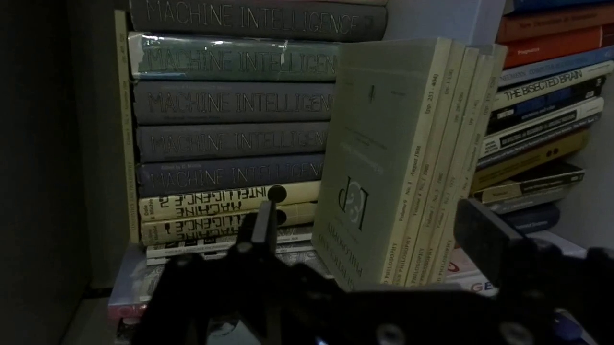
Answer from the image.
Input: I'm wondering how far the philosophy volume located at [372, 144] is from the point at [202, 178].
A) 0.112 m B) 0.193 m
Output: B
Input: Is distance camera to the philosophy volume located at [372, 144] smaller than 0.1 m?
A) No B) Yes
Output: A
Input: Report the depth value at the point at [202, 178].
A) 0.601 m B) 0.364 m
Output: B
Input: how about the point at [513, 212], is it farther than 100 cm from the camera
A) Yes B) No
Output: B
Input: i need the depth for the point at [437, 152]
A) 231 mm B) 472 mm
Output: A
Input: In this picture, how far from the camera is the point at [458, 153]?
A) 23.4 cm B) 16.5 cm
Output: A
